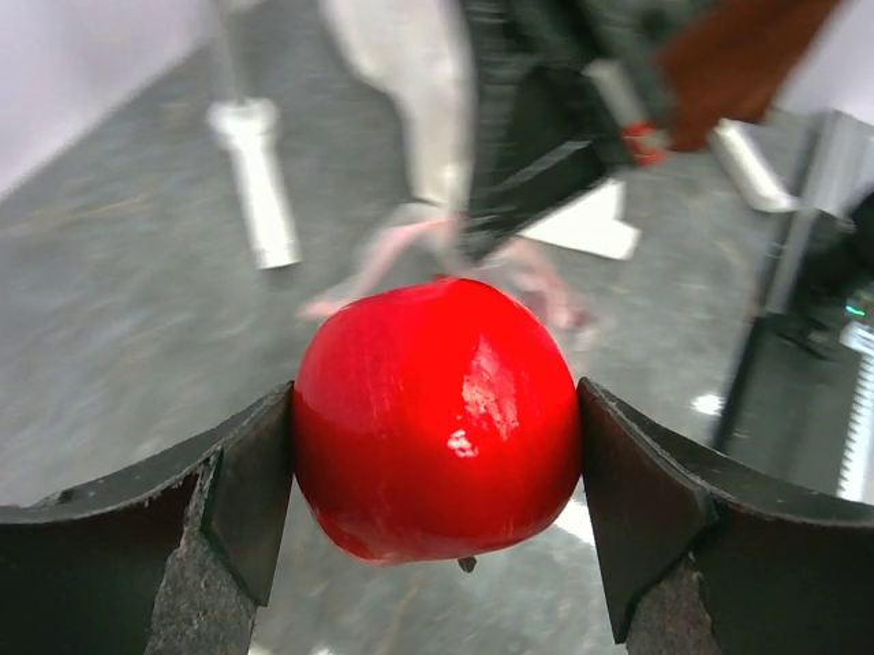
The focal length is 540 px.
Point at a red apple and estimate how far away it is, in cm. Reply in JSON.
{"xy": [434, 410], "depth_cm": 11.0}
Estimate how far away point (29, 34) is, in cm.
47.5
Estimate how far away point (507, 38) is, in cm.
19.0
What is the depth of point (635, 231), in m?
0.60
